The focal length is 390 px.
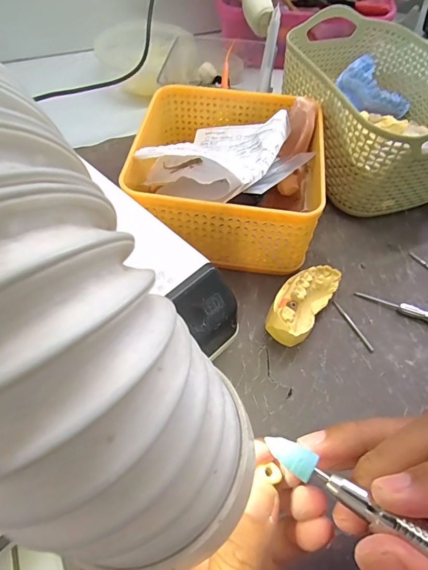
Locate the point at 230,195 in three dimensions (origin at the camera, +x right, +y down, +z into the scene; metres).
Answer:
(0.010, -0.054, 0.236)

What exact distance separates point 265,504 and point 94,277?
11.5 cm

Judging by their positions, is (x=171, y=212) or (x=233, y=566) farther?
(x=171, y=212)

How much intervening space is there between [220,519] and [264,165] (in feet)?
0.69

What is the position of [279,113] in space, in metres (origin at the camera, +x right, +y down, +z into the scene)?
(0.049, -0.127, 0.288)

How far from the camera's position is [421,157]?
0.26 m

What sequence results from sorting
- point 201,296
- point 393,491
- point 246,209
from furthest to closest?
point 246,209, point 201,296, point 393,491

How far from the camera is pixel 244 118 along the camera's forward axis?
1.052 feet

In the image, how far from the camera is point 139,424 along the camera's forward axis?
0.231ft

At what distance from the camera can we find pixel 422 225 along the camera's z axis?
321 millimetres

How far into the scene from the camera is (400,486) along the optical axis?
0.390 feet

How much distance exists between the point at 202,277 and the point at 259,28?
297 mm

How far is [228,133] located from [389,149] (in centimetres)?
12.4

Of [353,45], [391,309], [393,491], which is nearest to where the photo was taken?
[393,491]

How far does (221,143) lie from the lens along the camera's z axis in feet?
1.02

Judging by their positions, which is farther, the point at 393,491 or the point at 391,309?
the point at 391,309

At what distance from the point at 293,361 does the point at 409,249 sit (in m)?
0.14

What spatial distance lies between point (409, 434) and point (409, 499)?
2.6 centimetres

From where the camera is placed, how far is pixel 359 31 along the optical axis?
1.148 feet

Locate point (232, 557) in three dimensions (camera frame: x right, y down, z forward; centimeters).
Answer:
(0.6, 9.2, 13.1)

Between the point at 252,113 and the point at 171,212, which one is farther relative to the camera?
the point at 252,113

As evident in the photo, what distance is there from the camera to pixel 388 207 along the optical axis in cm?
30.4

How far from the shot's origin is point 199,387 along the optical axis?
0.288ft
